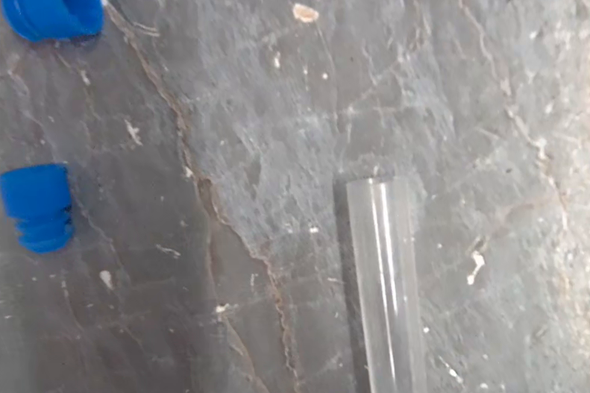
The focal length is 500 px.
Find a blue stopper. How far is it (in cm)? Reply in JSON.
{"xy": [35, 190], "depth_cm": 12.9}
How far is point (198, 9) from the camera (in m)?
0.13
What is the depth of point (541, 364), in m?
0.13
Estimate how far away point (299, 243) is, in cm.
13.5
